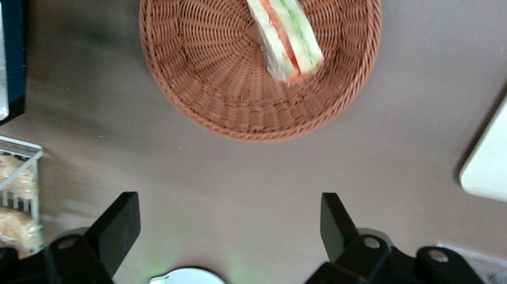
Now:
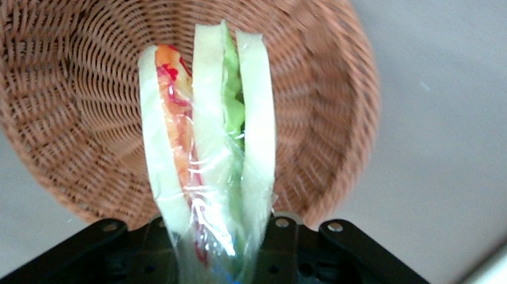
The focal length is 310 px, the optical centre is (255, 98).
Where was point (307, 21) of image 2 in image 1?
out of view
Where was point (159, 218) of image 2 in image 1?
on the gripper
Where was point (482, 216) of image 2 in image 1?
[477, 83]
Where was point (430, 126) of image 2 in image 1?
[422, 20]
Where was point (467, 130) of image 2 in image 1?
[449, 18]
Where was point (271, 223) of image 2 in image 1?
on the gripper
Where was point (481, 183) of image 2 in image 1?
[469, 57]
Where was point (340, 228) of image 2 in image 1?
on the gripper
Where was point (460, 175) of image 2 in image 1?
[453, 53]
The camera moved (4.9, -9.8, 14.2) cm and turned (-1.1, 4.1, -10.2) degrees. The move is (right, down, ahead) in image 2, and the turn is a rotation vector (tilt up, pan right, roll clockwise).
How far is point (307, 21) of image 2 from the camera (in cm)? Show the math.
Same point in image 1: out of view, so can't triangulate
Estimated depth ≈ 21.9 cm
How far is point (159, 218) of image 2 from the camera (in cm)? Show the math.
Same point in image 1: it moves with the camera, so can't triangulate
Estimated depth ≈ 11.8 cm
